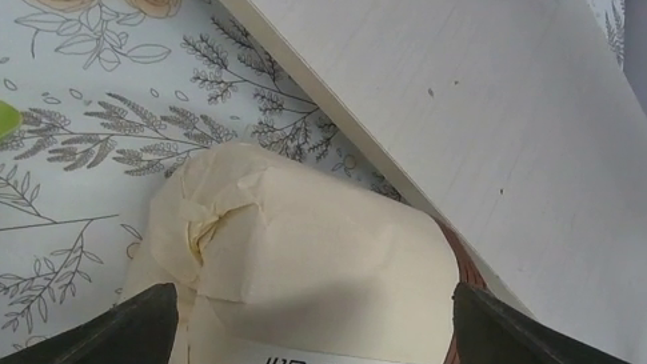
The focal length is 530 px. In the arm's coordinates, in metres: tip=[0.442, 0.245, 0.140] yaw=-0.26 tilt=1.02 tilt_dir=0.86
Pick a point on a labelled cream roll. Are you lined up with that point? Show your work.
Labelled cream roll: pixel (283, 256)
Spot straight below the gripper: (287, 292)
Offset right in the picture: about -0.002 m
Offset up in the picture: about 0.011 m
Picture right, in the arm's axes = (cos(yaw), sin(yaw)) = (cos(-0.26), sin(-0.26)) = (0.966, -0.257)
Picture up, in the arm's axes = (-sin(yaw), cos(yaw)) = (0.257, 0.966)
Move = offset right * picture right + offset up * picture up = -0.002 * (0.966, -0.257) + 0.011 * (0.257, 0.966) = (0.001, 0.011) m
Target = tip + move = (0.442, 0.245) + (0.001, 0.011) = (0.443, 0.256) m
Length of the move = sqrt(0.001^2 + 0.011^2) = 0.011 m
Lined up (within 0.02 m)? 0.011 < 0.02, so yes
